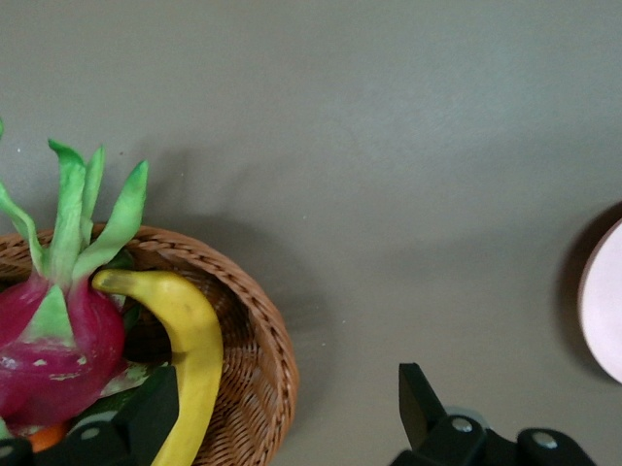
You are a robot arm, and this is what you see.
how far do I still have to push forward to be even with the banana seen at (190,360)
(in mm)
119 mm
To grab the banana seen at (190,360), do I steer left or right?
left
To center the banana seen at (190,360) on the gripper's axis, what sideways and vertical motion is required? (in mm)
83 mm to the left, 51 mm down
